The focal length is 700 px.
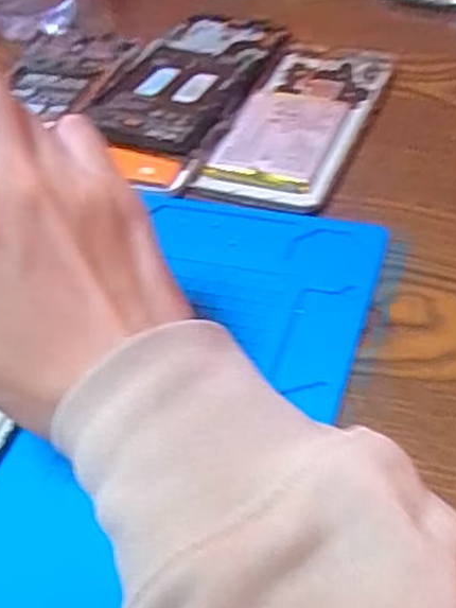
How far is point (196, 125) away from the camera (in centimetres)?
39.9

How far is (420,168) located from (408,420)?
0.160 metres

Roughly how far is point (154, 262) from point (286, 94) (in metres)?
0.229

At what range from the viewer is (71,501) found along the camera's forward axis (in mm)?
258

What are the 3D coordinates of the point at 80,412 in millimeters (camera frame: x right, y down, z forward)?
(-45, 33, 212)

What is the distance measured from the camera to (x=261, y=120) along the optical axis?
1.349ft

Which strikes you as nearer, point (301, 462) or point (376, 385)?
point (301, 462)

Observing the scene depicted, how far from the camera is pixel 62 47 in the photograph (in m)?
0.489

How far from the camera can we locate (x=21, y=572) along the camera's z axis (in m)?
0.250

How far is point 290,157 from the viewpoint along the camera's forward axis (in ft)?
1.272

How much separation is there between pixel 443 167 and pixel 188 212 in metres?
0.134

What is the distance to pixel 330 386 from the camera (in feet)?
0.914

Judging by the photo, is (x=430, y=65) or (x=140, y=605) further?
(x=430, y=65)

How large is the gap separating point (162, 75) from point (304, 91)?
85mm

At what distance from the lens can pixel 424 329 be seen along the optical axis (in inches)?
11.70

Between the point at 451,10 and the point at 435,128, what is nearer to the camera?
the point at 435,128

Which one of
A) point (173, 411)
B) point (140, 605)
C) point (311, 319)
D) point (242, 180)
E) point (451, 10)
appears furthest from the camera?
point (451, 10)

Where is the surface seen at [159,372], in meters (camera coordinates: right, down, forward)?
(-0.020, 0.021, 0.208)

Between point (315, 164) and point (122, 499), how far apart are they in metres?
0.236

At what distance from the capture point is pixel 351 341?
0.296 metres

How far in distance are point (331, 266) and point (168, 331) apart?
0.127 m

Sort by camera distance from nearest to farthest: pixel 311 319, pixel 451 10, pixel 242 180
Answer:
pixel 311 319
pixel 242 180
pixel 451 10

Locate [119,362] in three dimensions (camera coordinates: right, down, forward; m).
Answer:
(-0.032, 0.018, 0.210)
